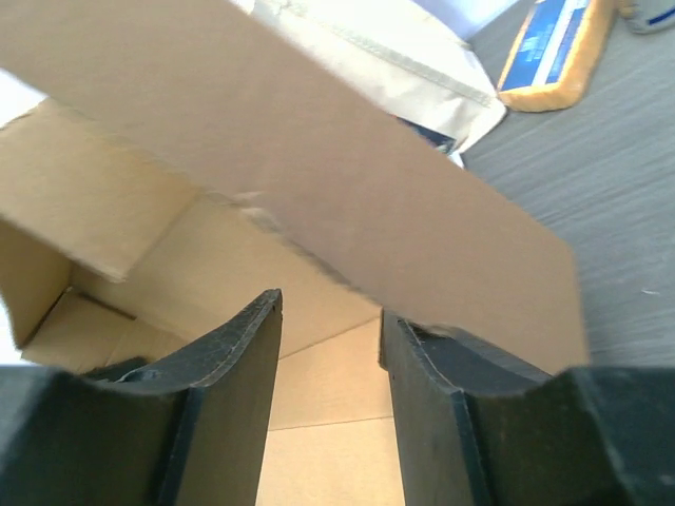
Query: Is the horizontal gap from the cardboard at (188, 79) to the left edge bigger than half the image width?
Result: No
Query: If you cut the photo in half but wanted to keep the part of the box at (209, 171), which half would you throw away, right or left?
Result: Right
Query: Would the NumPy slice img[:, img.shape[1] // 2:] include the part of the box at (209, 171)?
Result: No
